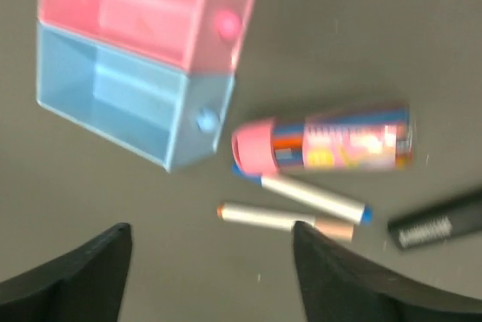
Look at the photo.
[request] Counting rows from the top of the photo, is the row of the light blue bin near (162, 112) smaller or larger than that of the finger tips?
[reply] Smaller.
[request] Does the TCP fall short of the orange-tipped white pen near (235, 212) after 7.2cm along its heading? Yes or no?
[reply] Yes.
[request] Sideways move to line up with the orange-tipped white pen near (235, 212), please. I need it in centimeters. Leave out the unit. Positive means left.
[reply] -2.4
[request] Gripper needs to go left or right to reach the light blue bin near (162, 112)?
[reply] left
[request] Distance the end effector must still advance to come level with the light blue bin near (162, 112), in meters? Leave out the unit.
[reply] 0.193
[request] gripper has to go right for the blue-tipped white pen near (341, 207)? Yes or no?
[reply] Yes.
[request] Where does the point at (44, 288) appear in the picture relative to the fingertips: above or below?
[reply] Below.
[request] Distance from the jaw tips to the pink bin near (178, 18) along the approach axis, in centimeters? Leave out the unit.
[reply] 23.4
